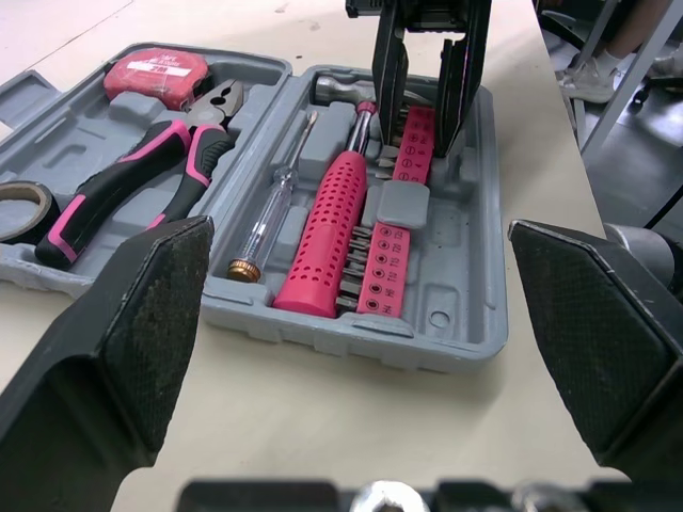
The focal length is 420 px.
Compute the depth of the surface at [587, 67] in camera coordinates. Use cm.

126.4 cm

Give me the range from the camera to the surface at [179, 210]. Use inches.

7.2 in

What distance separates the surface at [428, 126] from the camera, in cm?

22.2 cm

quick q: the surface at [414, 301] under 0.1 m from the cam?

nope

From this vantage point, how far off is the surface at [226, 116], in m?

0.232 m

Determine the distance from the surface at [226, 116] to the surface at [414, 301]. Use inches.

5.9 in

